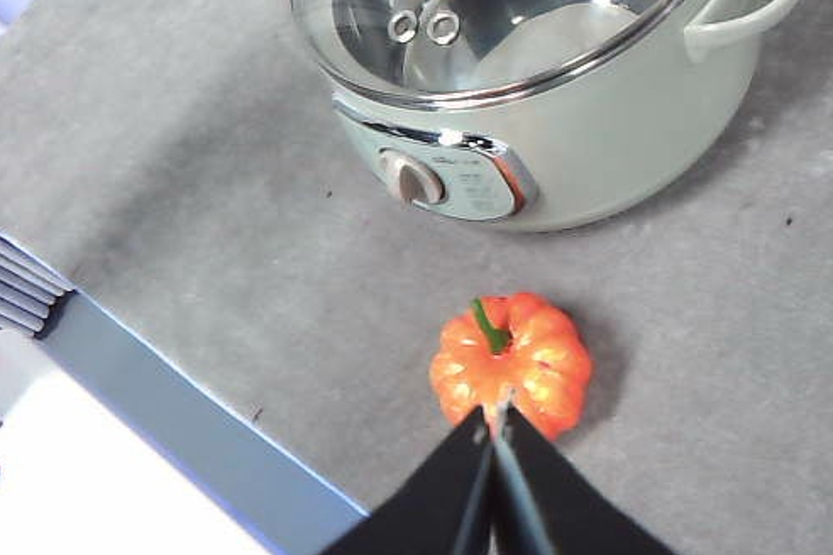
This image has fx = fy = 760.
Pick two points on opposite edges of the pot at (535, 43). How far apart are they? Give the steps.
Actual size ≈ 23.4 cm
Edges: (312, 51), (757, 51)
Size in pixels = 757 - 312 = 445 px
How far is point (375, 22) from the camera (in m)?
0.47
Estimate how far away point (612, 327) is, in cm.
42.3
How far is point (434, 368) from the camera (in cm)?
39.5
